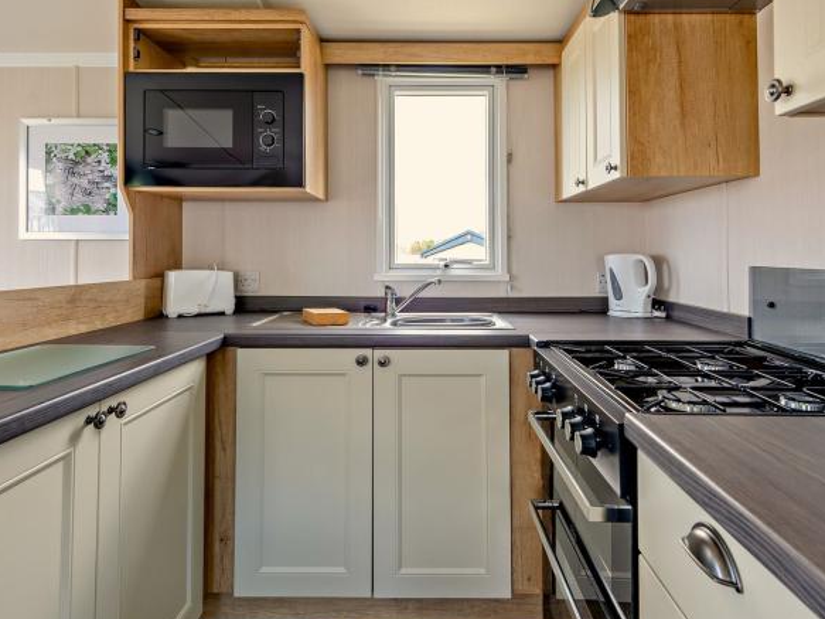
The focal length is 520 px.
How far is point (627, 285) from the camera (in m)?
2.141
